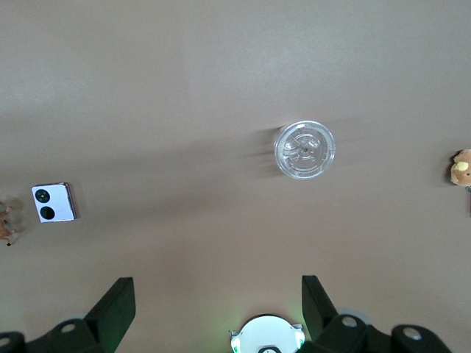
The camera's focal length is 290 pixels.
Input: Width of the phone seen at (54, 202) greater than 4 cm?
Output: yes
